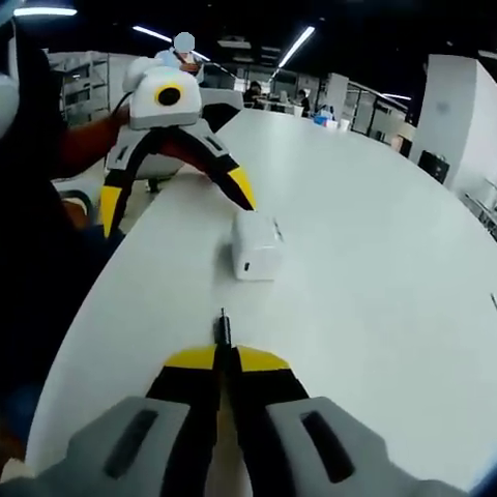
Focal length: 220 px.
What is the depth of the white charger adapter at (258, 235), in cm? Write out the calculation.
Actual size ~ 5.4 cm
Edges: (258, 212), (258, 280)
Size in pixels = 280 - 212 = 68 px
Distance = focal length * actual size / size in pixels = 220 * 5.4 / 68 = 17.5 cm
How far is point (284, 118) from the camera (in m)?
1.096
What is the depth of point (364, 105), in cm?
432.8
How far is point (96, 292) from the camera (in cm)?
15.1
